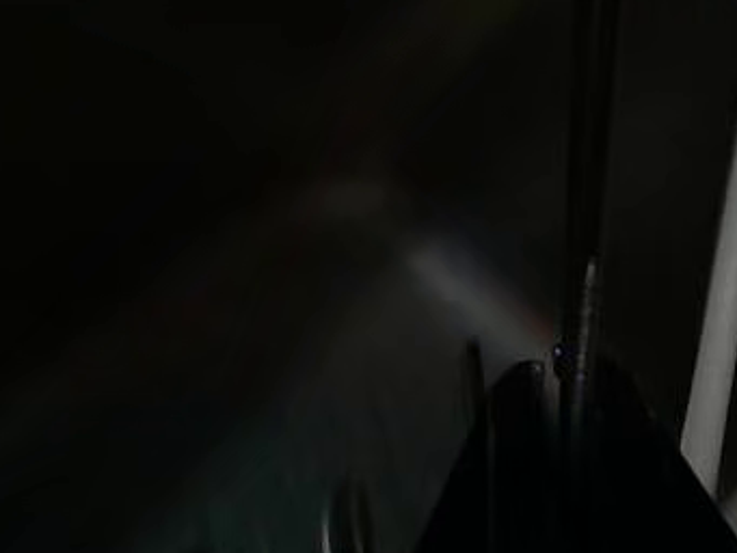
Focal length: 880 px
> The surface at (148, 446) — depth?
10.8 inches
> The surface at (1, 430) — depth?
10.3 inches
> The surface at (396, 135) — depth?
11.4 inches
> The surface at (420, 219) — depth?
12.6 inches
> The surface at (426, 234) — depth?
12.7 inches
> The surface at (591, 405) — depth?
3.5 inches
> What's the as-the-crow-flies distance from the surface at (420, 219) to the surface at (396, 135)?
1.7 inches
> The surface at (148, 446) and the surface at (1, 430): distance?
1.6 inches
